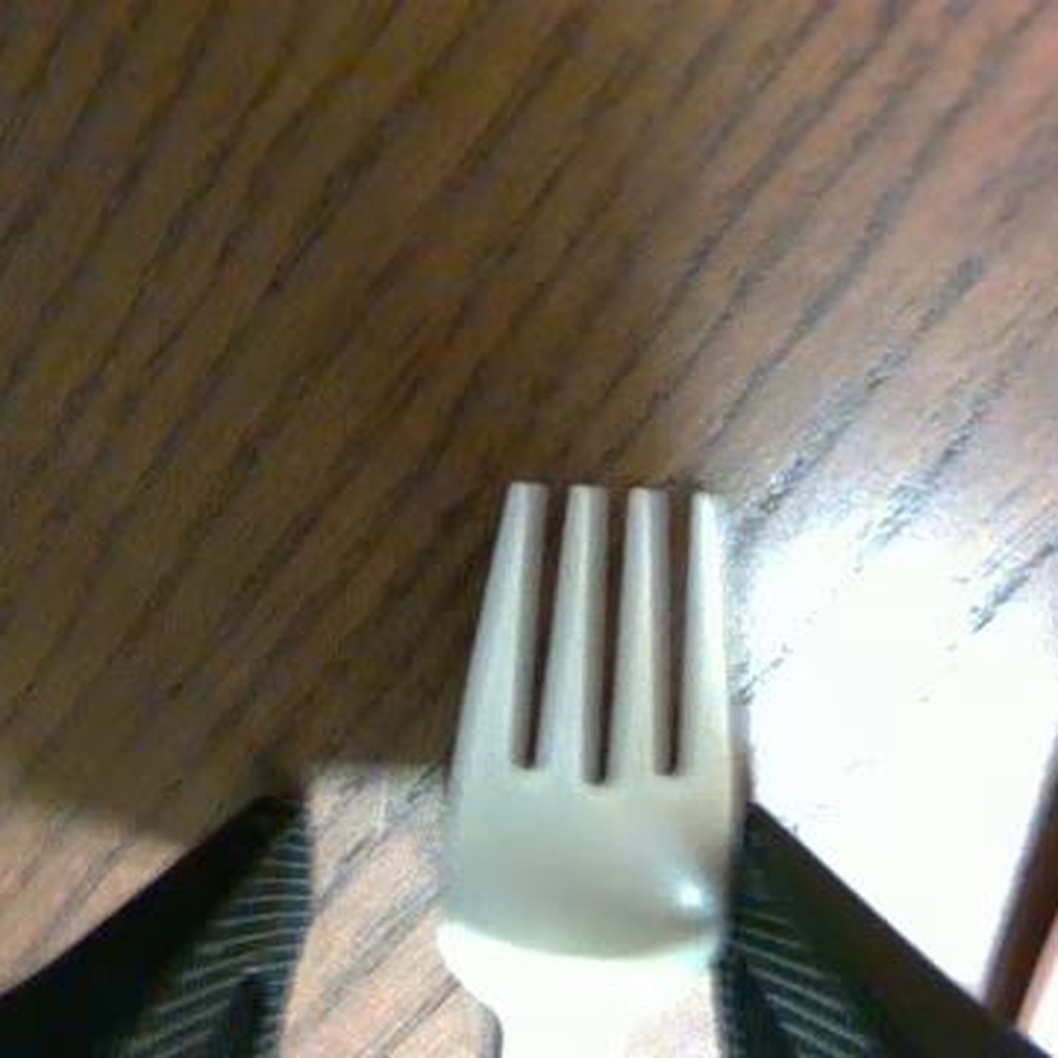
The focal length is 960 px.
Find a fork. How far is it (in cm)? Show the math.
Pixel: (586, 853)
Endpoints: (453, 762), (740, 787)
Apparent span = √((740 - 453)² + (787 - 762)²) = 288 px
Actual span ≈ 2.7 cm
Distance = focal length · actual span / apparent span = 960 · 2.7 / 288 = 9.0 cm
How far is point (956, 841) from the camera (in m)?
0.096
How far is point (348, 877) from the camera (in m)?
0.098
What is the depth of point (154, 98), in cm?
7.2
